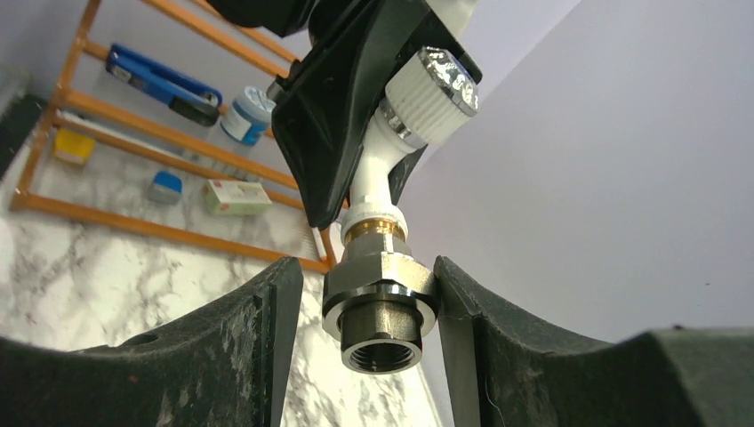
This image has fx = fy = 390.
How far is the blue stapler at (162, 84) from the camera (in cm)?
55.1
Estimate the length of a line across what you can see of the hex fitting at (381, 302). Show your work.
Real span: about 5.4 cm
Edges: (381, 220), (381, 373)
Span in pixels = 373 - 220 = 153 px
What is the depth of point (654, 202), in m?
0.59
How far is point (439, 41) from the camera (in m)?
0.21
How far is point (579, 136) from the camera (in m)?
0.71
